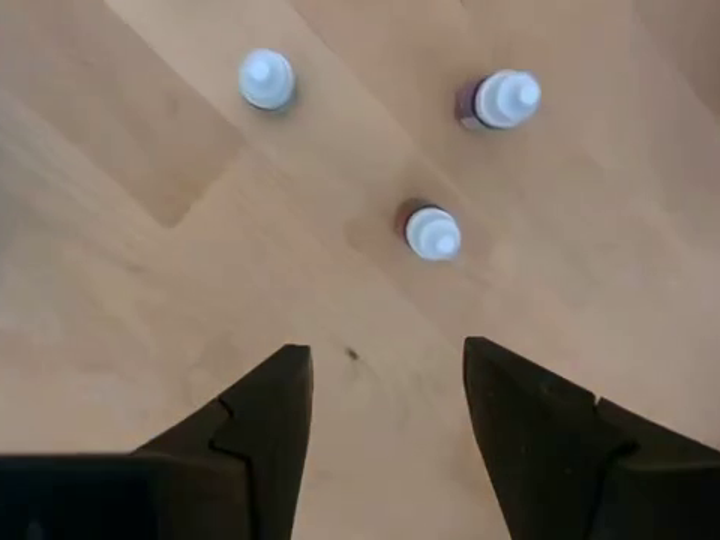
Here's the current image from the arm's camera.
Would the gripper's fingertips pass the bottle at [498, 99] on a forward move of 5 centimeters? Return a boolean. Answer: false
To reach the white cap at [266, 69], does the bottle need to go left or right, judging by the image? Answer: left
